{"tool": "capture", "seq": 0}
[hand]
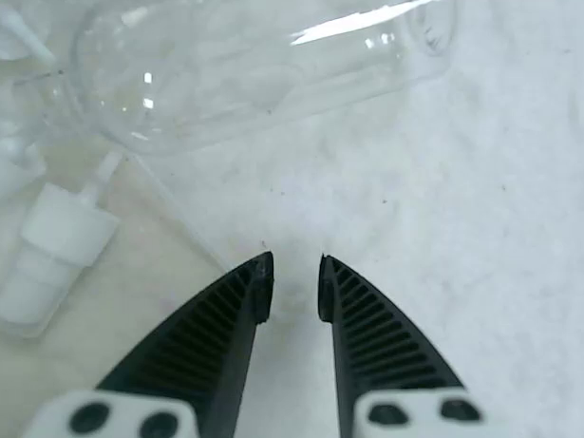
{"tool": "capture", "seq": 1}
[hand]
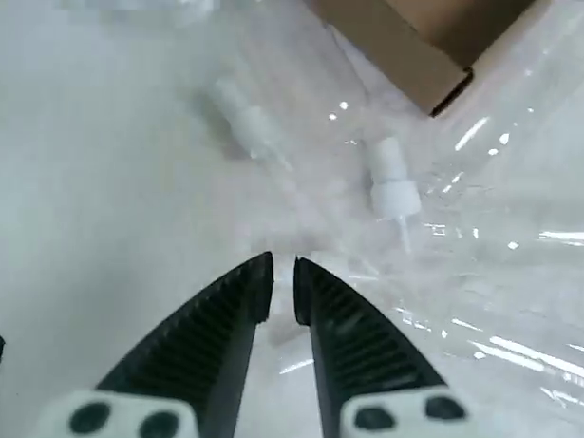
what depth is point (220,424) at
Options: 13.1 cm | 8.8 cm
8.8 cm
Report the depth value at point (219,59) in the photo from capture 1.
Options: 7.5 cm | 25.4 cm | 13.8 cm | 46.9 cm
25.4 cm
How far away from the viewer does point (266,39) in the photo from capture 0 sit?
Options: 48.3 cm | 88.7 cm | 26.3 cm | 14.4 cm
14.4 cm
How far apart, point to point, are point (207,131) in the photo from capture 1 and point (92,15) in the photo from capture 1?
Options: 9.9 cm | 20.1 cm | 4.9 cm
9.9 cm
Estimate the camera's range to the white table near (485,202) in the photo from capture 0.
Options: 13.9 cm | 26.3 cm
13.9 cm
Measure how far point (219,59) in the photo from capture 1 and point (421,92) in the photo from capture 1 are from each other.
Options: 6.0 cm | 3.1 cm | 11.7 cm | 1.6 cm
11.7 cm
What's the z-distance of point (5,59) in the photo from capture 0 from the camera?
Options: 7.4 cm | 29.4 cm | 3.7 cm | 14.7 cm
14.7 cm
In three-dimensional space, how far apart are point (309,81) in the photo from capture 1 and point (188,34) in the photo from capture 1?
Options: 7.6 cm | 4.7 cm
7.6 cm
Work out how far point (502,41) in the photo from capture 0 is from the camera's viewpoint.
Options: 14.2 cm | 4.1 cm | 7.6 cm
14.2 cm
